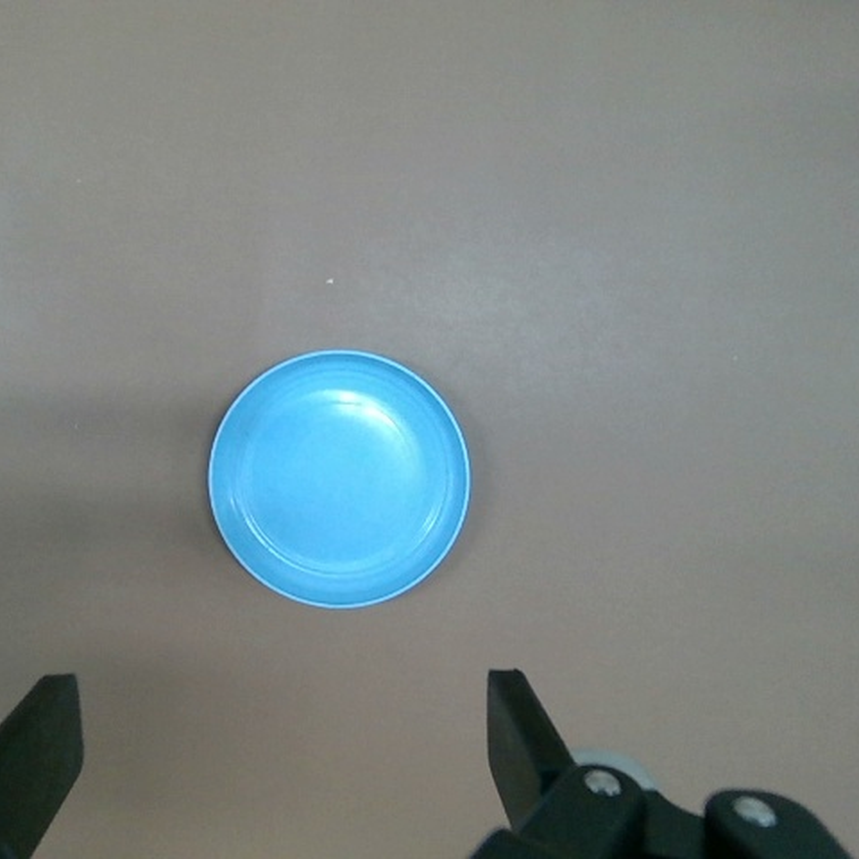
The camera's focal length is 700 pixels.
Looking down the gripper's axis, the fingertips are behind the plate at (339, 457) by thirty-eight centimetres.
Relative to the gripper, the plate is on the right.
